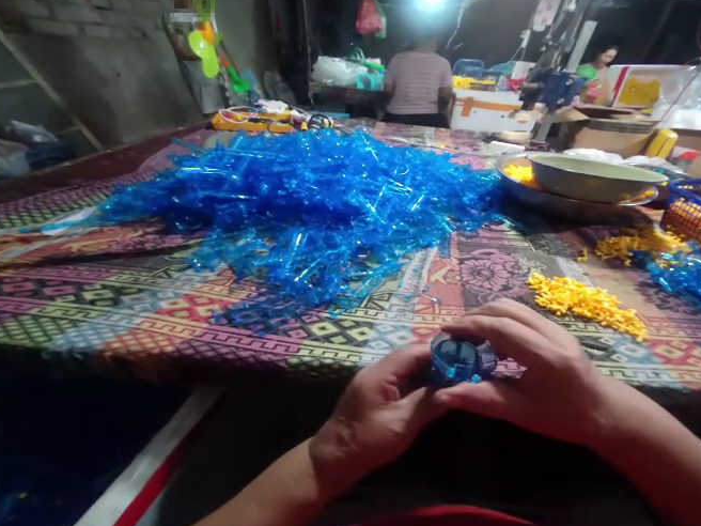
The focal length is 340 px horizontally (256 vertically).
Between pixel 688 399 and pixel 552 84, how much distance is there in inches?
44.69

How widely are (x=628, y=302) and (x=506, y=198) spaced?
15.05 inches

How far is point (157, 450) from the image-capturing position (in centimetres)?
43.4

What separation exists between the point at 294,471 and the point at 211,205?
1.690 ft

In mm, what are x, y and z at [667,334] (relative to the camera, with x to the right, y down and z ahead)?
(412, 127, 385)

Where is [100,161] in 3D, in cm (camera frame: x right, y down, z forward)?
(-57.5, -32.3, 89.3)

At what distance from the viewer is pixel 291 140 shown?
0.631 metres

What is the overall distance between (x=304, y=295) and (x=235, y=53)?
5156 mm

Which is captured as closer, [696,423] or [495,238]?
[696,423]

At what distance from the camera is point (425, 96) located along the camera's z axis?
80.16 inches

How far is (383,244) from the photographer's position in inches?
20.33

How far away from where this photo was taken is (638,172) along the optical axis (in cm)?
51.9

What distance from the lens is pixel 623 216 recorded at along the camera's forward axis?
0.683 meters

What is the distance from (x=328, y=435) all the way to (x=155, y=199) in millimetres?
557

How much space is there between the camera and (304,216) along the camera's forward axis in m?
0.604

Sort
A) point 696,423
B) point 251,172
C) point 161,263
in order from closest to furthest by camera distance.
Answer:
point 696,423 → point 161,263 → point 251,172

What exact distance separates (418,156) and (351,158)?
18.3 cm

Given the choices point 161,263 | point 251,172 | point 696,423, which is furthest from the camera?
point 251,172

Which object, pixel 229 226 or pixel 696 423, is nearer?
pixel 696 423

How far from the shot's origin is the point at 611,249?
1.796ft

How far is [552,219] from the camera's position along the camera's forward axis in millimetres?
653

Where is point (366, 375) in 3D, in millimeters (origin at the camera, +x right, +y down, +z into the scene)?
(14, 103, 247)
